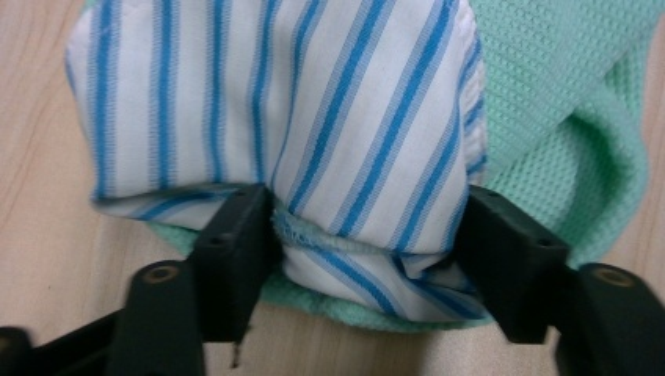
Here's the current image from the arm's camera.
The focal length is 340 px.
Prompt: Guess how far the mint-green waffle cloth at <563, 93> is from the lens.
Response: About 9.3 cm

Prompt: What depth does the camera see the spot at <181, 176> at?
Response: About 9.1 cm

Prompt: For this image, is the spot at <167, 173> less than 13 cm away from the camera?
Response: Yes

Prompt: Depth check: is the spot at <328, 16> in front of the spot at <46, 199> from the camera's point of view?
Response: Yes

Prompt: Find the distance between the spot at <181, 176> and the mint-green waffle cloth at <563, 93>.
Response: About 10.7 cm

